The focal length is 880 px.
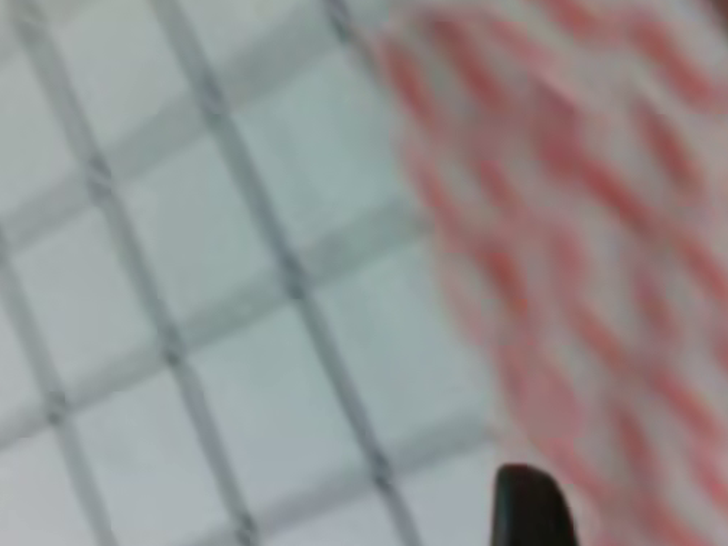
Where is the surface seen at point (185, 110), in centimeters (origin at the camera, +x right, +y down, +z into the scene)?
(-4.5, -4.1, 22.3)

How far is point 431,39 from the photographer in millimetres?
201

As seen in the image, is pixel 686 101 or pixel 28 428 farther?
pixel 28 428

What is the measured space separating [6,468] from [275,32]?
0.139 m

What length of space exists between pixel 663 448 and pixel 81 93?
0.550 ft

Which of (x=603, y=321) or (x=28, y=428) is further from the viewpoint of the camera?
(x=28, y=428)

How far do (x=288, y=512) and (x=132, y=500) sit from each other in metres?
0.044

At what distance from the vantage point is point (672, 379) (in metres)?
0.187

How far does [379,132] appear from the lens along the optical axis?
0.675 feet

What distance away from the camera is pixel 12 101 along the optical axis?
240mm

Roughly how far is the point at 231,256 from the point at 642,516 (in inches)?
4.40

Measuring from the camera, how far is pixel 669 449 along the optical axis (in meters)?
0.187

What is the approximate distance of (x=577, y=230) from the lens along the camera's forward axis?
0.634ft

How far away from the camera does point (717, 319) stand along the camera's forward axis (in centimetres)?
18.5

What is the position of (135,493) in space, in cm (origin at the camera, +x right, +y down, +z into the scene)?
(-6.0, 5.8, 22.6)

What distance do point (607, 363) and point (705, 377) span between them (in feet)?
0.063

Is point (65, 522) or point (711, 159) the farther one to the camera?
point (65, 522)

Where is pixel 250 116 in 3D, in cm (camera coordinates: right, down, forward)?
(-2.8, -3.9, 21.7)

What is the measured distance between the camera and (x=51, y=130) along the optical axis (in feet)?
0.775

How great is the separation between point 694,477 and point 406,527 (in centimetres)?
6.3

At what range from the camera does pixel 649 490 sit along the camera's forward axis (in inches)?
7.40
